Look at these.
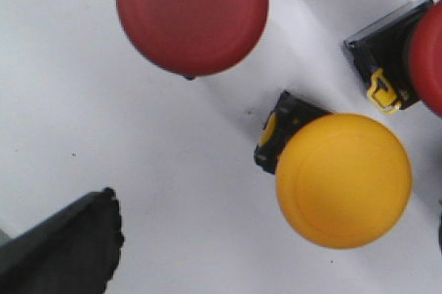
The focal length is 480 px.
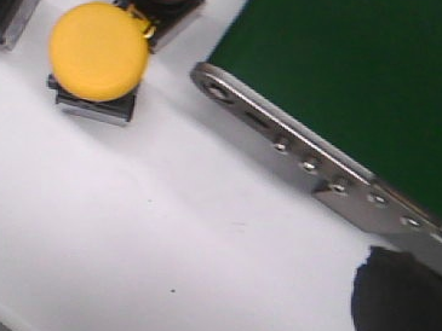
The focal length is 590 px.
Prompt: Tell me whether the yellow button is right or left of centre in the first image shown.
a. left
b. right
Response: b

